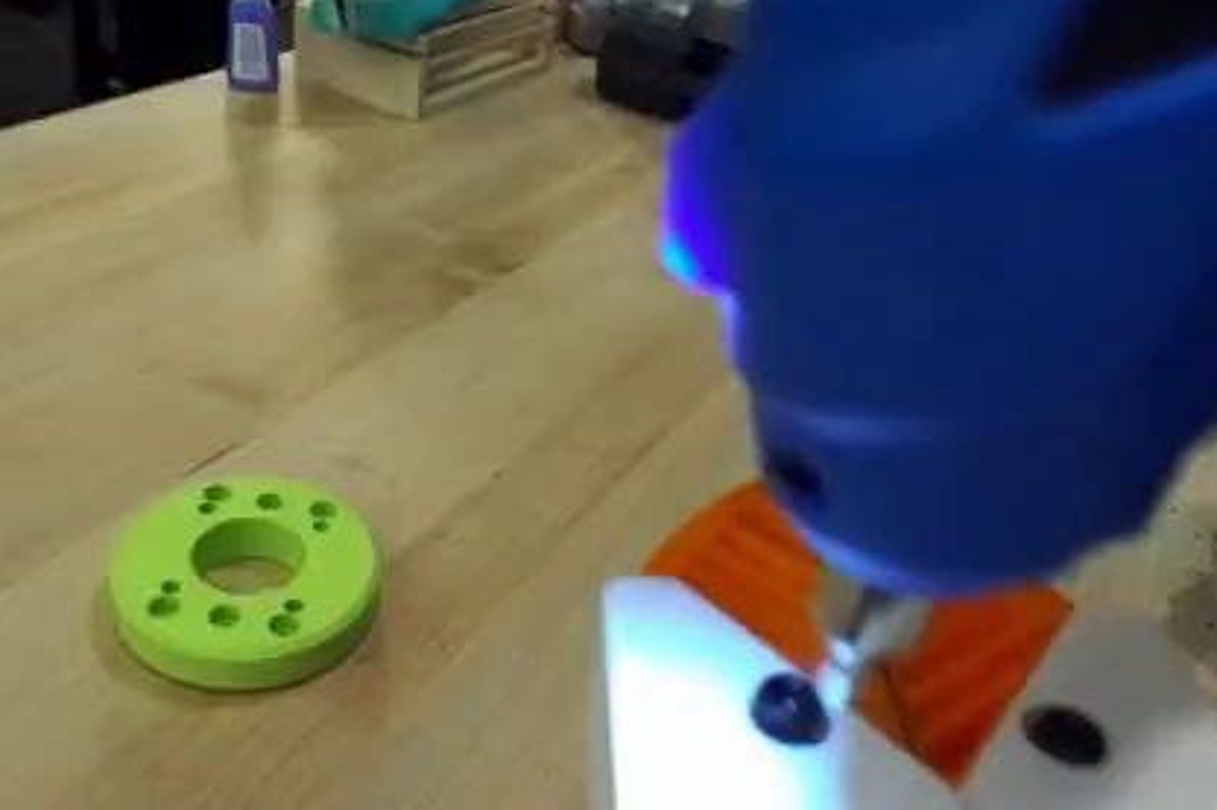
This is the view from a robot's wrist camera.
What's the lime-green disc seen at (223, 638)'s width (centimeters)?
Roughly 8.5 cm
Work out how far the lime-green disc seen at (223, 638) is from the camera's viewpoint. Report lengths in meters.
Roughly 0.334 m
